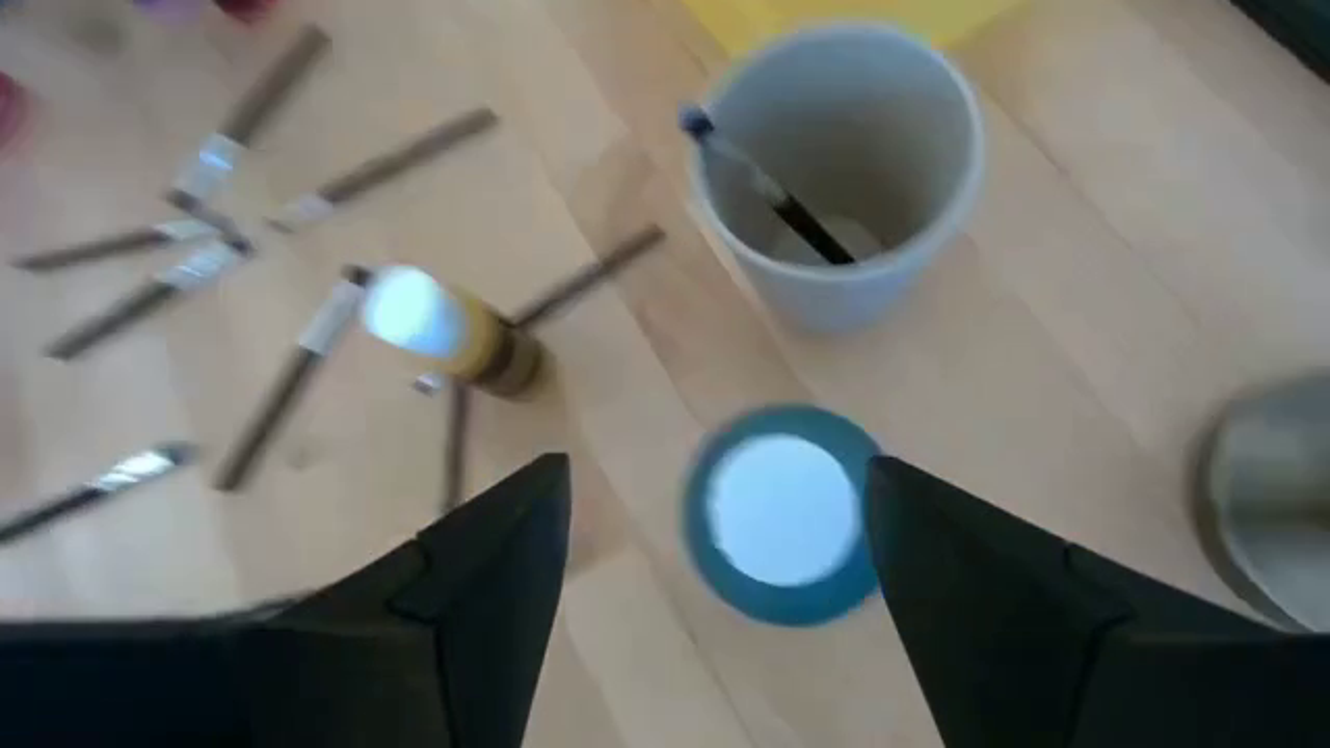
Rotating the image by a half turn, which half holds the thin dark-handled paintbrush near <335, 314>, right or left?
right
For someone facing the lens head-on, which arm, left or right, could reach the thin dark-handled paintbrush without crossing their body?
right
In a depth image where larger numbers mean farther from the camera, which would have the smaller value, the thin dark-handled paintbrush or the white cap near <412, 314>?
the white cap
